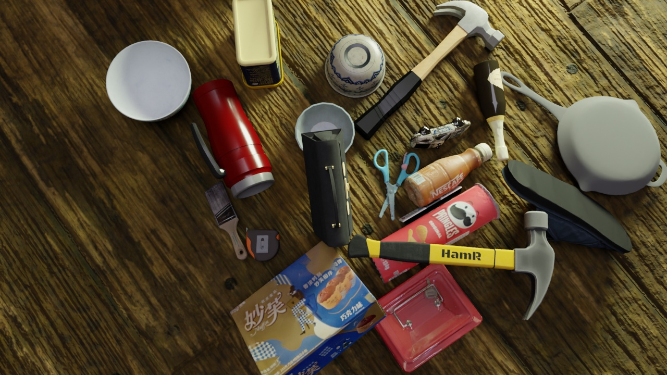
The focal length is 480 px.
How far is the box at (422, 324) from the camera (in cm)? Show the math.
Edge pixels: (385, 343), (462, 290)
Physical size parallel to the image plane ≈ 15.8 cm
Size in the image = √((462 − 385)² + (343 − 290)²) = 93 px
Depth = focal length × physical size ÷ size in the image = 480 × 15.8 ÷ 93 = 81.5 cm
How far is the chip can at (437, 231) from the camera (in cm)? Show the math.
Edge pixels: (375, 265), (493, 197)
Physical size parallel to the image plane ≈ 23.6 cm
Size in the image = √((493 − 375)² + (265 − 197)²) = 136 px
Depth = focal length × physical size ÷ size in the image = 480 × 23.6 ÷ 136 = 83.3 cm
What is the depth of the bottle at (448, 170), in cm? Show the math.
Edge pixels: (408, 196), (490, 148)
Physical size parallel to the image plane ≈ 17.0 cm
Size in the image = √((490 − 408)² + (196 − 148)²) = 95 px
Depth = focal length × physical size ÷ size in the image = 480 × 17.0 ÷ 95 = 85.9 cm
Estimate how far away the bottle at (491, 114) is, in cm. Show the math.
Edge pixels: (484, 61), (504, 160)
Physical size parallel to the image plane ≈ 18.6 cm
Size in the image = √((504 − 484)² + (160 − 61)²) = 101 px
Depth = focal length × physical size ÷ size in the image = 480 × 18.6 ÷ 101 = 88.4 cm
